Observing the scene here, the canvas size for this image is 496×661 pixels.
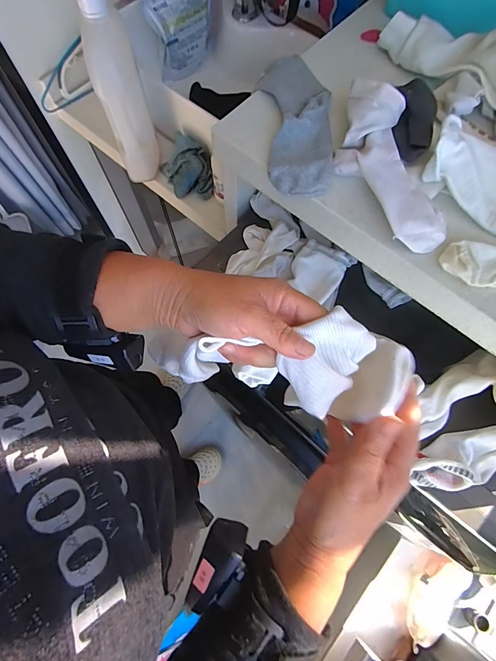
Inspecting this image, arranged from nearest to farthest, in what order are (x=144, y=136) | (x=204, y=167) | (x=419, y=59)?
(x=419, y=59) < (x=144, y=136) < (x=204, y=167)

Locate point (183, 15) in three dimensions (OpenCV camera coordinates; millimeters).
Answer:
(-127, -618, 675)

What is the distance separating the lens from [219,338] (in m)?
0.257

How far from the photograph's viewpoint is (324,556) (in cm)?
23.3

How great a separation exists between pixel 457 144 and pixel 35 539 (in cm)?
49.6

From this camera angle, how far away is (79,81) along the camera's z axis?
2.505ft

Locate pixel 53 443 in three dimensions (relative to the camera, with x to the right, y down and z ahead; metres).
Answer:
(-0.123, 0.071, 0.218)

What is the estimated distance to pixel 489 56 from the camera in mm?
399

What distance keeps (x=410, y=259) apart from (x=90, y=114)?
2.704 feet

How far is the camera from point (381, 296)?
0.513 meters

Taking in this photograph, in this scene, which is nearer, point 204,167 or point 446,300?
point 446,300

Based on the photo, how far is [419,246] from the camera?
0.370 meters

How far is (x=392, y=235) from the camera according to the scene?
0.367m

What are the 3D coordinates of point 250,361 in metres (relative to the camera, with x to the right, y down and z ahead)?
(0.002, 0.025, 0.273)

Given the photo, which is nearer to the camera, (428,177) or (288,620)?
(288,620)

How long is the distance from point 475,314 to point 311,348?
0.224 meters

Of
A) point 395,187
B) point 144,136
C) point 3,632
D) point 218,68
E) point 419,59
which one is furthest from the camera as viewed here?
point 218,68

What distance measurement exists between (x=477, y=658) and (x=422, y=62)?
897 millimetres

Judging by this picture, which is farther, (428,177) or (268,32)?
(268,32)

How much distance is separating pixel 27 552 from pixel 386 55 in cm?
65.8

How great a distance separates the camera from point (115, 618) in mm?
196

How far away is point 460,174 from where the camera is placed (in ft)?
1.240

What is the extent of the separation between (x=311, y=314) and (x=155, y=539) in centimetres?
21.5
